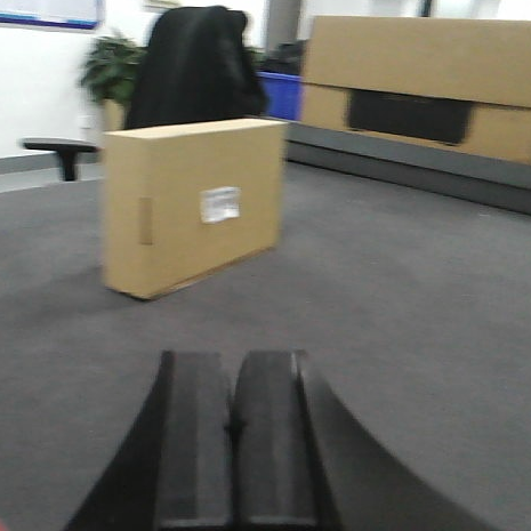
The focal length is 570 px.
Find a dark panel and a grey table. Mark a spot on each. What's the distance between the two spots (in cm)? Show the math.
Dark panel: at (410, 113), depth ~ 107.9 cm
Grey table: at (416, 292), depth ~ 60.0 cm
Offset in the image plane ~ 32.4 cm
Depth offset = 107.9 - 60.0 = 47.9 cm
Straight-line distance = sqrt(offset in the image plane**2 + depth offset**2) = sqrt(32.4**2 + 47.9**2) = 57.8 cm
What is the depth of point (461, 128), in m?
1.019
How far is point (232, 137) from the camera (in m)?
0.579
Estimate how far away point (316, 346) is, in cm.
48.8
